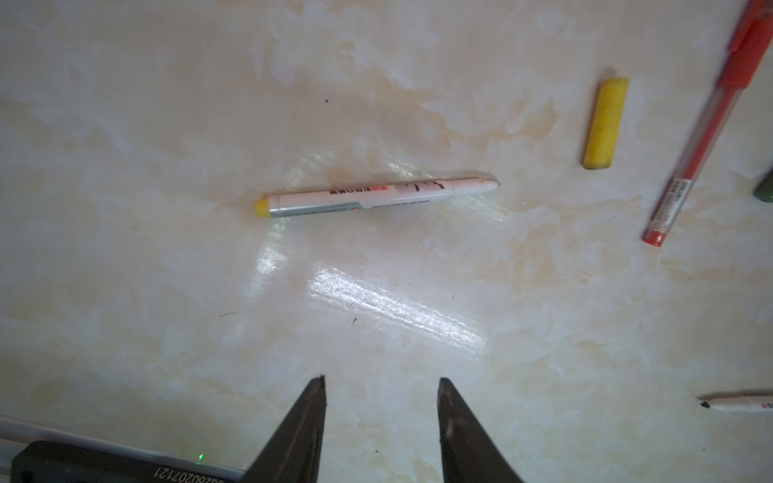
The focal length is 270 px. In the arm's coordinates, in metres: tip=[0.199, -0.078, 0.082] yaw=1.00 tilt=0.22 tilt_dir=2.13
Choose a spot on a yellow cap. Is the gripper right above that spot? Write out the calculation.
Yellow cap: pixel (606, 122)
Where the gripper would land: (370, 291)
Offset right in the image ≈ 0.123 m
Offset up in the image ≈ 0.090 m
Image right, in the arm's axes = (cos(yaw), sin(yaw)) = (cos(1.00), sin(1.00)) = (0.540, 0.841)
Image up, in the arm's axes = (-sin(yaw), cos(yaw)) = (-0.841, 0.540)
Move = offset right * image right + offset up * image up = 0.123 * (0.540, 0.841) + 0.090 * (-0.841, 0.540) = (-0.009, 0.152) m
Target = tip + move = (0.199, -0.078) + (-0.009, 0.152) = (0.190, 0.074) m
Distance to move = sqrt((-0.009)^2 + 0.152^2) = 0.152 m
Lined up (within 0.02 m)? 0.152 >= 0.02, so no
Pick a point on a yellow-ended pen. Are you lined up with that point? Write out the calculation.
Yellow-ended pen: pixel (376, 197)
Where the gripper would land: (370, 291)
Offset right in the image ≈ 0.003 m
Offset up in the image ≈ 0.054 m
Image right, in the arm's axes = (cos(yaw), sin(yaw)) = (cos(1.00), sin(1.00)) = (0.540, 0.841)
Image up, in the arm's axes = (-sin(yaw), cos(yaw)) = (-0.841, 0.540)
Move = offset right * image right + offset up * image up = 0.003 * (0.540, 0.841) + 0.054 * (-0.841, 0.540) = (-0.044, 0.032) m
Target = tip + move = (0.199, -0.078) + (-0.044, 0.032) = (0.155, -0.046) m
Distance to move = sqrt((-0.044)^2 + 0.032^2) = 0.054 m
Lined up (within 0.02 m)? 0.054 >= 0.02, so no
